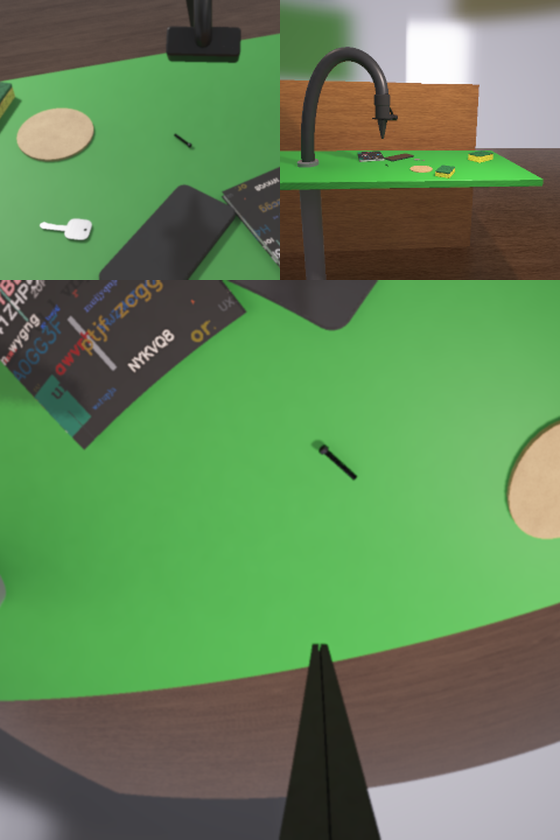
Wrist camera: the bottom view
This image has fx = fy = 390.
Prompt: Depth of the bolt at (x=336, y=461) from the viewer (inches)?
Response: 8.5

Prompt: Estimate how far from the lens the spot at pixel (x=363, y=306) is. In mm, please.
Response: 160

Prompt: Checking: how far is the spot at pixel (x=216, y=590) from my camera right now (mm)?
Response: 299

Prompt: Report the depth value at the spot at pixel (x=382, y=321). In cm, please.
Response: 16.4

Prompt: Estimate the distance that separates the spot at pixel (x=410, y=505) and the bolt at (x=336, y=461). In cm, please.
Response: 6.1

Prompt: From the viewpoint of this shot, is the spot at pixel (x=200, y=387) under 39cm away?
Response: Yes.

